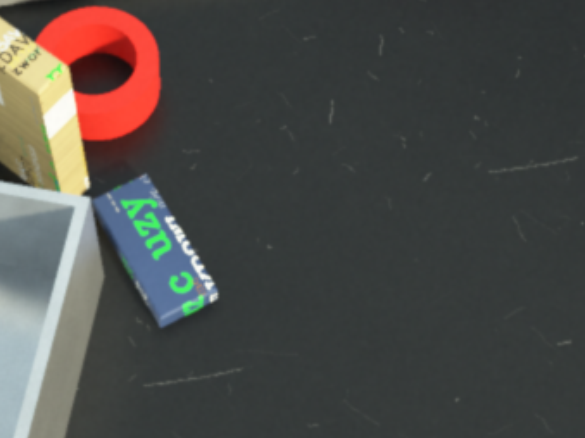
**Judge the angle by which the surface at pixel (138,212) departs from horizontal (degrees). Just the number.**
0

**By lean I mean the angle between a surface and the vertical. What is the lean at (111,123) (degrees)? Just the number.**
0

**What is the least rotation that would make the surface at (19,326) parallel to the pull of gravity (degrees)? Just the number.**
90

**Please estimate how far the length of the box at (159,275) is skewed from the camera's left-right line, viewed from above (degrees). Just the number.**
59

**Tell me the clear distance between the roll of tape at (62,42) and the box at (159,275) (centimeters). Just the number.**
2.3

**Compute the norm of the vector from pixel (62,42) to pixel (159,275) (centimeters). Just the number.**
10.1

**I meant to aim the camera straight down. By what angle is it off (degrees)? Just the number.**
26

